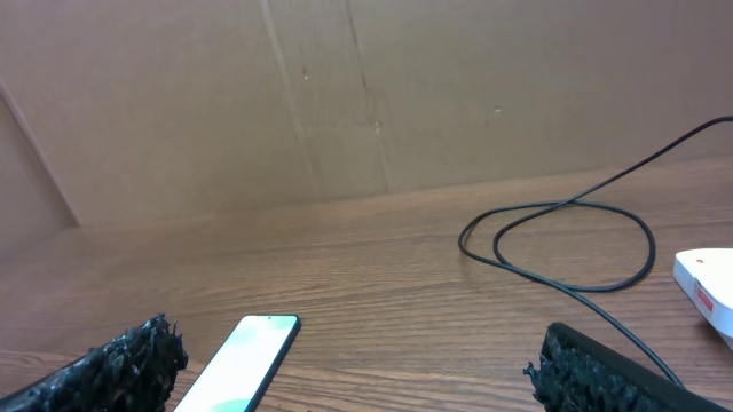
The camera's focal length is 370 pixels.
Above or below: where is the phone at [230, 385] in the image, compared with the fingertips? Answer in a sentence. The phone at [230, 385] appears below the fingertips in the image.
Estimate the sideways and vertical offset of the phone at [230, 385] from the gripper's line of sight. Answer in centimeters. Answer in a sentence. It needs 12.2 cm to the left and 21.9 cm down.
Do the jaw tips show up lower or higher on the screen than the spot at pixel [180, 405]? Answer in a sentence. The jaw tips are higher in the picture.
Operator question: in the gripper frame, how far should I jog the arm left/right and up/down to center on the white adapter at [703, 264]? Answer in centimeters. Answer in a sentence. To center the white adapter at [703, 264] on the tool axis, the gripper moves 27.6 cm to the right and 9.8 cm down.
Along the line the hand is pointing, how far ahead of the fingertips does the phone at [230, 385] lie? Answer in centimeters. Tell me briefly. 16.5 cm.
